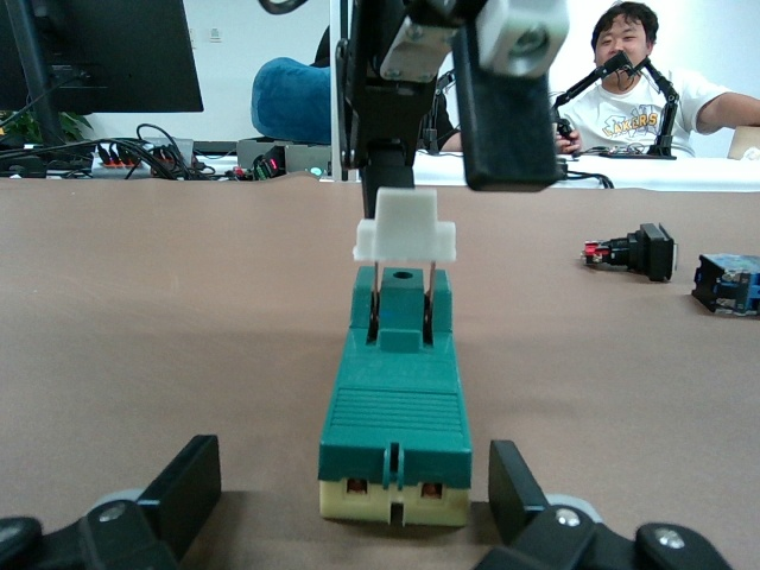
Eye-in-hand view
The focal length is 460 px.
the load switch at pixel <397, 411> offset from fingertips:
0.015 m right, 0.027 m up and 0.021 m back
